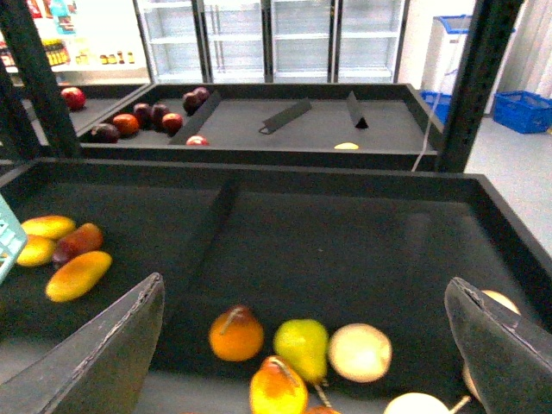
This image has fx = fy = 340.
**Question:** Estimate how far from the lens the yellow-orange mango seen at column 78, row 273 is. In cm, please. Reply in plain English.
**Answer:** From where the picture was taken, the yellow-orange mango seen at column 78, row 273 is about 62.1 cm away.

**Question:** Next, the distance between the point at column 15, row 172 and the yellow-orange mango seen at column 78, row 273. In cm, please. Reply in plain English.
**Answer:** Straight-line distance, the point at column 15, row 172 to the yellow-orange mango seen at column 78, row 273: 52.6 cm.

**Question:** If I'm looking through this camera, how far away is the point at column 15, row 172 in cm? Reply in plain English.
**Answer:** By my estimate, the point at column 15, row 172 is 93.7 cm from the camera.

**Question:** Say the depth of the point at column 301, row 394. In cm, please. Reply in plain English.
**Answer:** The point at column 301, row 394 sits 42.0 cm from the camera.

